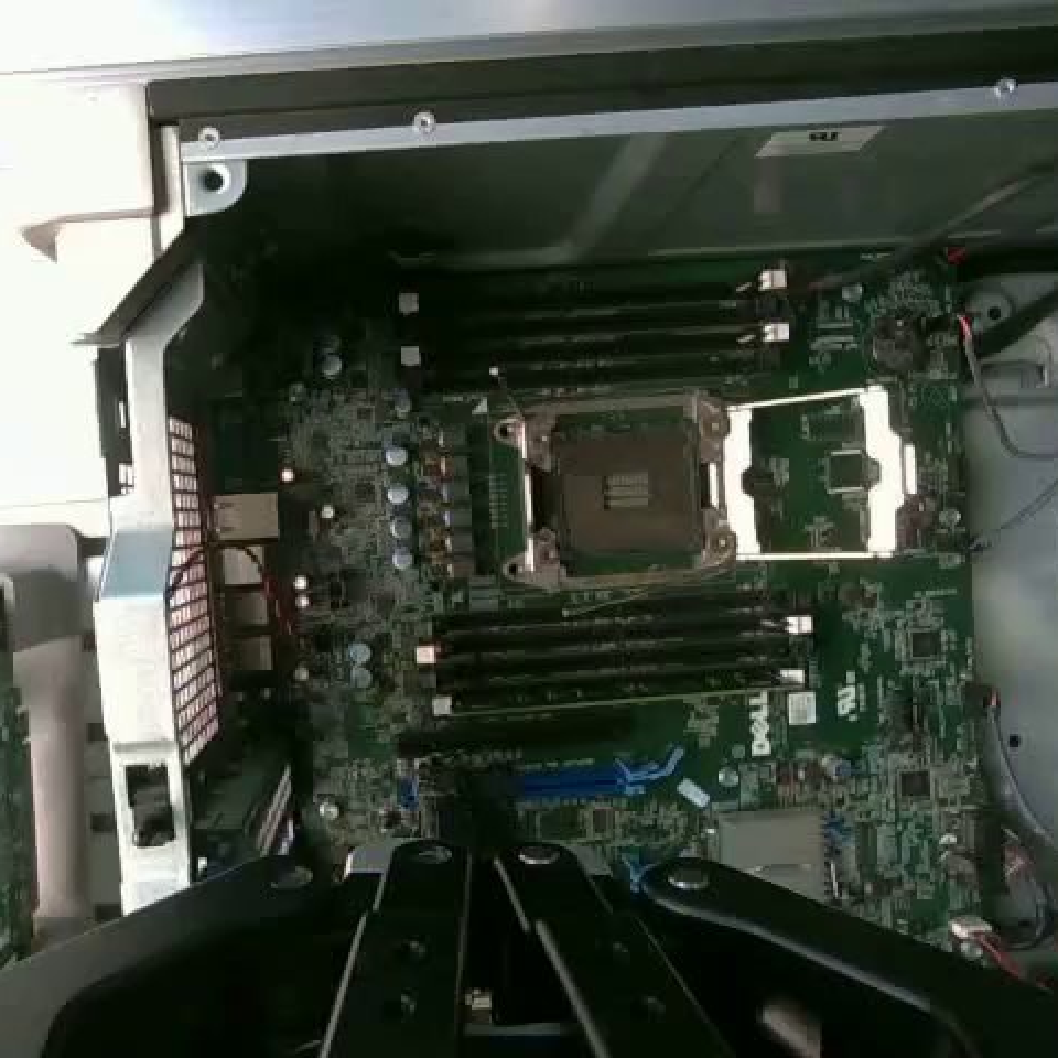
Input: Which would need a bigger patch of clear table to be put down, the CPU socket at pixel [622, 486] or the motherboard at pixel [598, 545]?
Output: the motherboard
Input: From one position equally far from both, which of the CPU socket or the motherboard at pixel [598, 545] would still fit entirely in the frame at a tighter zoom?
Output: the CPU socket
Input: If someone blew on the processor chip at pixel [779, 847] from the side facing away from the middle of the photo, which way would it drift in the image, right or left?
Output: left
